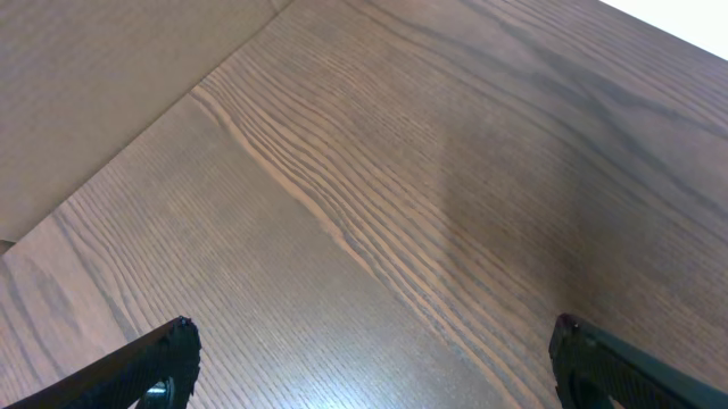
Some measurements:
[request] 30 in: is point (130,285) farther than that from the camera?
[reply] No.
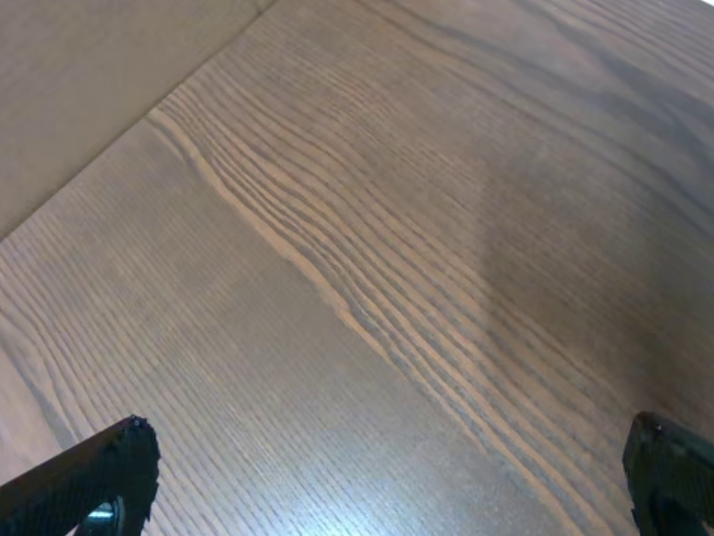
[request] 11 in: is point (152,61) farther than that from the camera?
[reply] Yes.
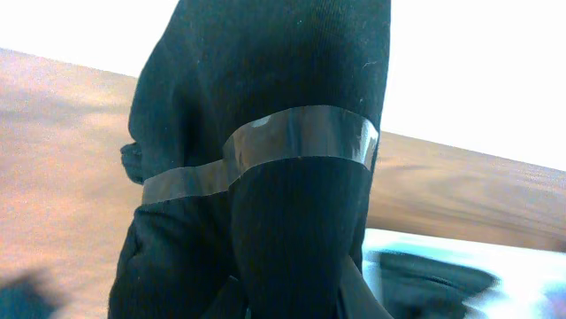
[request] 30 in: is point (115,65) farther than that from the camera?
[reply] No.
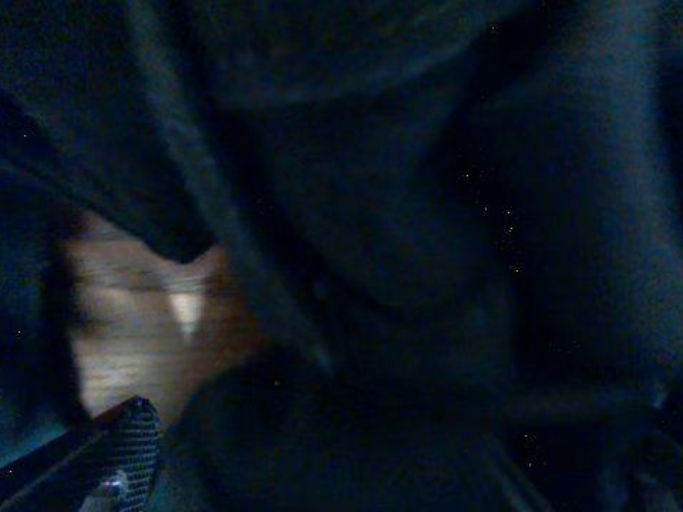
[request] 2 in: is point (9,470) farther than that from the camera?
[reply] Yes.
